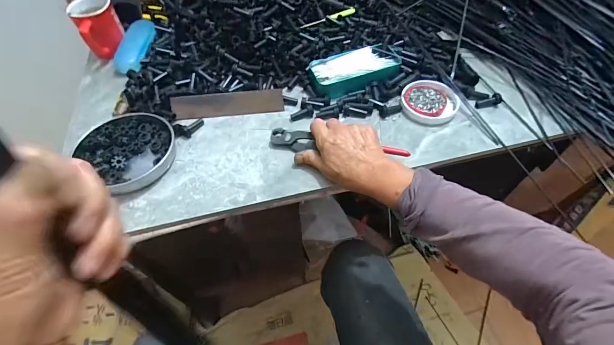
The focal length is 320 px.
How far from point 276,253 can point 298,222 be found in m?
0.137

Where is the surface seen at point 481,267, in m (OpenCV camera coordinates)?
(0.161, 0.088, 0.294)

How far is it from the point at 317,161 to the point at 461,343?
95.8 centimetres

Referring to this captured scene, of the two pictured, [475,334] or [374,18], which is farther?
[475,334]

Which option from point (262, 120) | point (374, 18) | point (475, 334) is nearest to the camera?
point (262, 120)

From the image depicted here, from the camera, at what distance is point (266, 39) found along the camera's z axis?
0.573 metres

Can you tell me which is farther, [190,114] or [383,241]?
[383,241]

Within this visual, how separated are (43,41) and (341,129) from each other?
662mm

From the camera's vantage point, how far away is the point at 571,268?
0.245 metres

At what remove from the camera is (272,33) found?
1.992 ft

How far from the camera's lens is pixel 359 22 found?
2.128 ft

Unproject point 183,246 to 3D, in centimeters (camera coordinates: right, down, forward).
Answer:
(-40.3, 24.2, 103.7)

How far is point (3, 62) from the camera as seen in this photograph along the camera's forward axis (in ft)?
1.927

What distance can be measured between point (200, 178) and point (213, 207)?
0.184ft

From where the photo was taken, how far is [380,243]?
1.190 metres

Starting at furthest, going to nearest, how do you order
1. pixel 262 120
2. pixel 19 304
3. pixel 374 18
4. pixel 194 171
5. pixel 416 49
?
1. pixel 374 18
2. pixel 416 49
3. pixel 262 120
4. pixel 194 171
5. pixel 19 304

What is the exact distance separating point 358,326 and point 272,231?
0.665 m

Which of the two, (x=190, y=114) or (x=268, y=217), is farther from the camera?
(x=268, y=217)

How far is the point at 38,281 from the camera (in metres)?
0.163

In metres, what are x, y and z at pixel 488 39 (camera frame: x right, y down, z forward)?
(0.344, -0.251, 0.600)

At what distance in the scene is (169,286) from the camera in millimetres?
1015

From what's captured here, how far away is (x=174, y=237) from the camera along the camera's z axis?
1019 millimetres

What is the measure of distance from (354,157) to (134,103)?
0.391m
